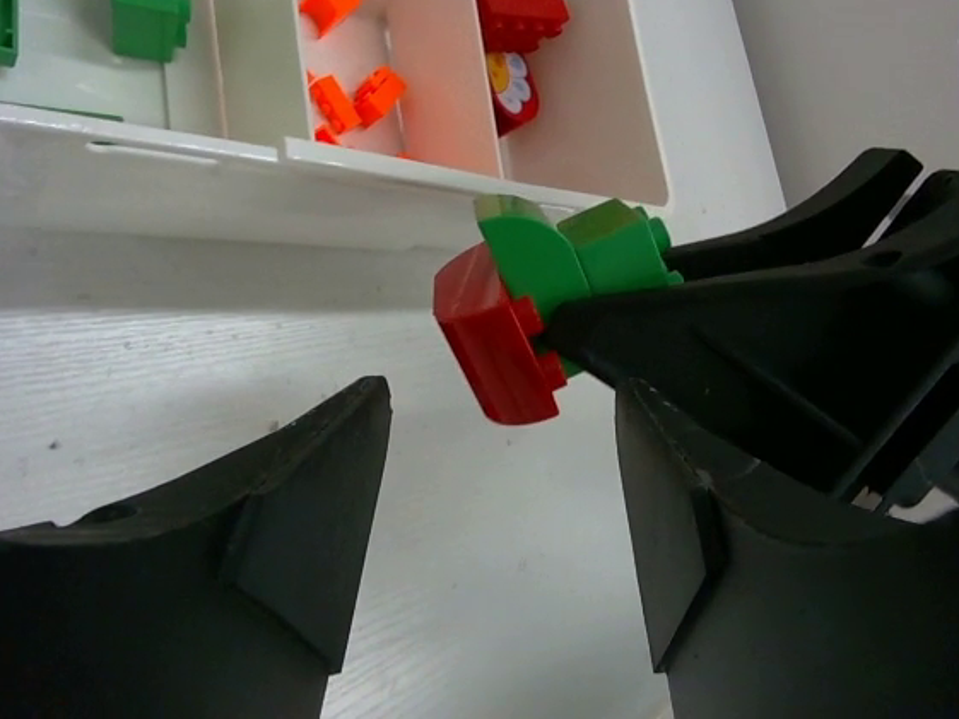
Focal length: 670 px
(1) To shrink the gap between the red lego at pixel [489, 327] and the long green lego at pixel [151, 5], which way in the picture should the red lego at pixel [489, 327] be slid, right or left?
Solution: left
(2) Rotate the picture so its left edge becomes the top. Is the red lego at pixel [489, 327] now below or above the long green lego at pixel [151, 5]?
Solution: below
